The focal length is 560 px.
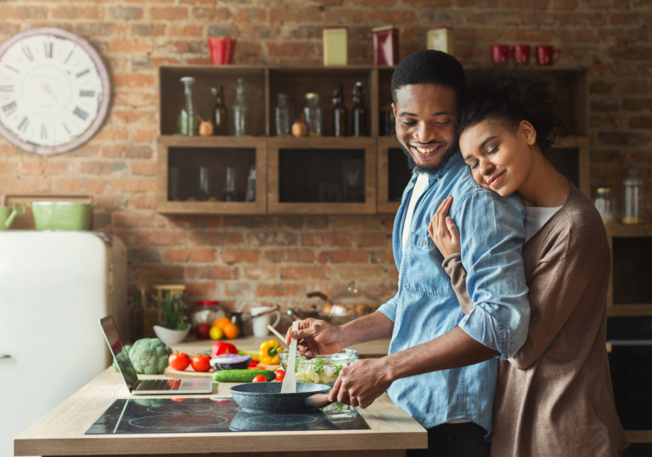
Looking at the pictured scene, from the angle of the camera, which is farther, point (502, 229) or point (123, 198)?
point (123, 198)

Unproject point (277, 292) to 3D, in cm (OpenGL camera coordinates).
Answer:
(-27, -37, -321)

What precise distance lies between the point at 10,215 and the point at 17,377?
2.79ft

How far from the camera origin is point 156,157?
2963 millimetres

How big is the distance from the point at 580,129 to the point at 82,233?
2580mm

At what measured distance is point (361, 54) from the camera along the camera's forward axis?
323 centimetres

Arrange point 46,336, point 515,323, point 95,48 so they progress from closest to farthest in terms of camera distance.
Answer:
point 515,323 < point 46,336 < point 95,48

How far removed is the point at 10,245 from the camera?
2533mm

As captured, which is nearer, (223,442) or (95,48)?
(223,442)

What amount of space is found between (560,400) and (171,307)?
7.07ft

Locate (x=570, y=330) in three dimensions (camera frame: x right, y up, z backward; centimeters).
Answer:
(52, -21, -119)

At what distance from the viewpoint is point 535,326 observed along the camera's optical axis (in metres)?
1.15

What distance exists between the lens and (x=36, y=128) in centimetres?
313

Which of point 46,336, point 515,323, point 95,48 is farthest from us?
point 95,48

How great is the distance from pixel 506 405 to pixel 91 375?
1.94 m

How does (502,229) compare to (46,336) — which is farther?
(46,336)

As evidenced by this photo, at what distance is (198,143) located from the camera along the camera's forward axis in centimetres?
288

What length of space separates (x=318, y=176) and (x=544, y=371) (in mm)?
1908

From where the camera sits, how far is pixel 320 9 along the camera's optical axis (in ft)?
10.6

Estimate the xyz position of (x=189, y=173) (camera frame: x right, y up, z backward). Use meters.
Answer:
(-0.71, 0.29, -2.91)

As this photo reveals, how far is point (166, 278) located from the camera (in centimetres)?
319

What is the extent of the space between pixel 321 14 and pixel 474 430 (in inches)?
102

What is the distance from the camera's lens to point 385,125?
2.97m
